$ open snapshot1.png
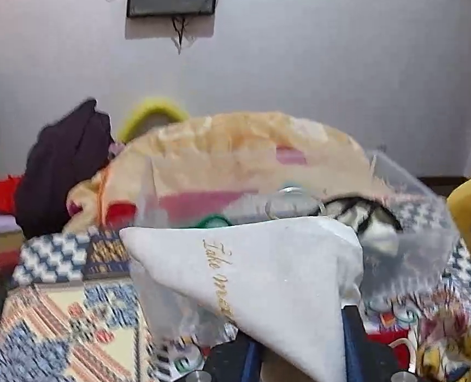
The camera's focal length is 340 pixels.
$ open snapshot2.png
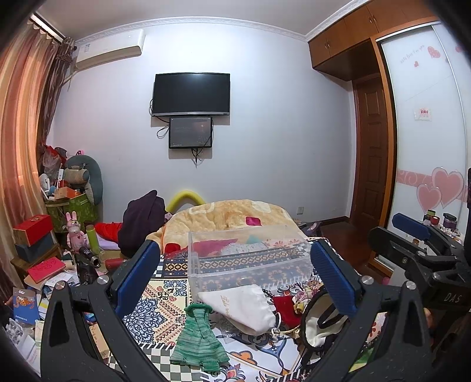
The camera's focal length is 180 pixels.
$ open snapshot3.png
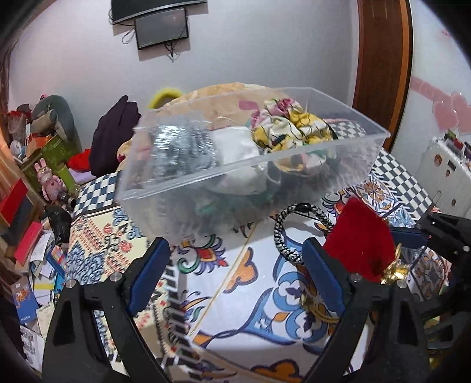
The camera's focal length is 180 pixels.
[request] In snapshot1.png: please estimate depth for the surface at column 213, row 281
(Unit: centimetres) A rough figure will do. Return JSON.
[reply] {"answer_cm": 10}
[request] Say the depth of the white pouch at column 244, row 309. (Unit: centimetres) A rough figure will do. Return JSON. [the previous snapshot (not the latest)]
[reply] {"answer_cm": 22}
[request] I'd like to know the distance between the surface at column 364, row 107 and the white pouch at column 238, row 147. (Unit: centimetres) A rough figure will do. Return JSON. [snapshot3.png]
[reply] {"answer_cm": 235}
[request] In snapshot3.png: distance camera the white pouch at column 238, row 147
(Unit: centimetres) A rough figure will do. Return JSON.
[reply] {"answer_cm": 15}
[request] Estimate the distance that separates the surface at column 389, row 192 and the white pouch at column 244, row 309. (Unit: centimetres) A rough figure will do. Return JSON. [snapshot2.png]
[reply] {"answer_cm": 145}
